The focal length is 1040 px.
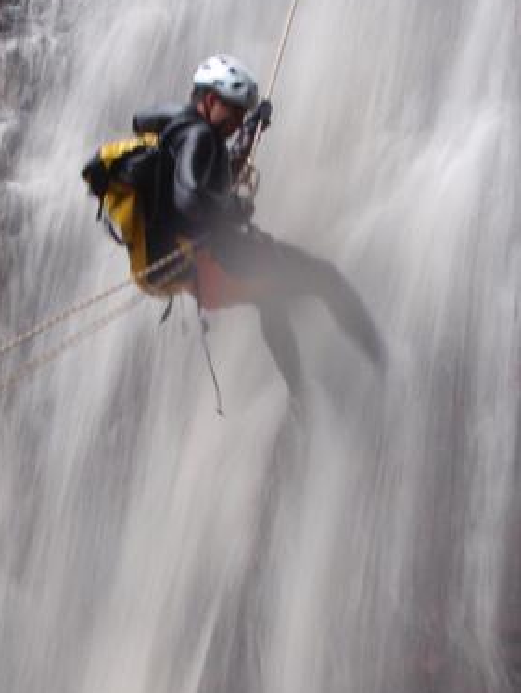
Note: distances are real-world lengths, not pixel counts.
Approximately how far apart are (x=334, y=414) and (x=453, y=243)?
3.16ft

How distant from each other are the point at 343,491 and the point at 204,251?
4.14ft

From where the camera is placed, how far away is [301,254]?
515cm

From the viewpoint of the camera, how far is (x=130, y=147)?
463 cm

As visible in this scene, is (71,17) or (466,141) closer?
(466,141)

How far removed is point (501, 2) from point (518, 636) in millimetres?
3295

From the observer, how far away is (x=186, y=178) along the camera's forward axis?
439 cm

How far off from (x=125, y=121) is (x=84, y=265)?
1.11 metres

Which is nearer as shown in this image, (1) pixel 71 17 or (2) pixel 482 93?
(2) pixel 482 93

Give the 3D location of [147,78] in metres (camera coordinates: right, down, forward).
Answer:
(-0.74, -1.75, 6.73)

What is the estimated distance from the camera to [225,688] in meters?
4.68

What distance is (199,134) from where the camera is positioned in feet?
14.7

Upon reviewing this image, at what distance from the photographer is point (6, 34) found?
708cm

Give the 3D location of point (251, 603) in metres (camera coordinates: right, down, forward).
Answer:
(-0.04, 1.17, 4.75)

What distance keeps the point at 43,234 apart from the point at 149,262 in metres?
1.76

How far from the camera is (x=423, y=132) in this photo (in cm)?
536

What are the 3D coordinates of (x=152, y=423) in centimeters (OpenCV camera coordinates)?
(-56, 40, 543)

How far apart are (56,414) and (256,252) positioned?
62.3 inches

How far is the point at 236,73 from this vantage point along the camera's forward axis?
4.76 metres

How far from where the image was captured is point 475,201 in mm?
4792
